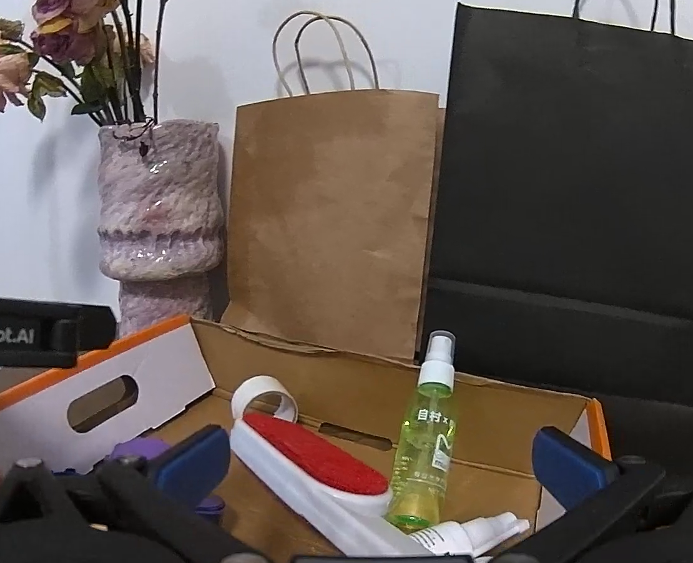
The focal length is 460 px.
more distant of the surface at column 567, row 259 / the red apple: not in frame
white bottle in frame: yes
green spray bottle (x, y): column 429, row 438
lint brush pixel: column 313, row 466
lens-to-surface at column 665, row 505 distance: 66 mm
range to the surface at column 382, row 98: 359 mm
